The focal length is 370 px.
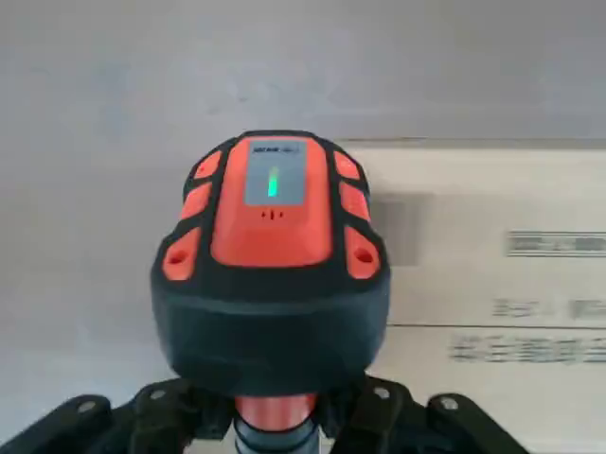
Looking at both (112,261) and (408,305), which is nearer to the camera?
(408,305)

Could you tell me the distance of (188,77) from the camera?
1.358 ft

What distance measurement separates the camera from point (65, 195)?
451 mm

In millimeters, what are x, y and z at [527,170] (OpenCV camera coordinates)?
(122, -33, 201)

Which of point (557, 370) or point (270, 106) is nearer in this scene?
point (557, 370)

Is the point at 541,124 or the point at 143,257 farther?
the point at 143,257

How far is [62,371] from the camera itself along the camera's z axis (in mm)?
510

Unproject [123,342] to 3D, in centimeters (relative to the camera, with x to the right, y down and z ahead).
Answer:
(-24.9, 15.3, 49.6)

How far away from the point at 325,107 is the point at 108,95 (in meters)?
0.25

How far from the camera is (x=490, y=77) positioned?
404mm

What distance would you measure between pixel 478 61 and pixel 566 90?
0.346ft

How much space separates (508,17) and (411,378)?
39.1 centimetres

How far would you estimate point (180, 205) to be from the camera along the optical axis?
1.475 feet

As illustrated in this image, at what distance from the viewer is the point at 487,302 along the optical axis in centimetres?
21.9

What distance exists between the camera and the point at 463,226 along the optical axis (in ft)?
0.68

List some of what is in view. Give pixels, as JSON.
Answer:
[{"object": "barcode scanner", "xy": [274, 256]}]

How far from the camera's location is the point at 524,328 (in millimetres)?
222

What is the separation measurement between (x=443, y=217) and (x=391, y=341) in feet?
0.28
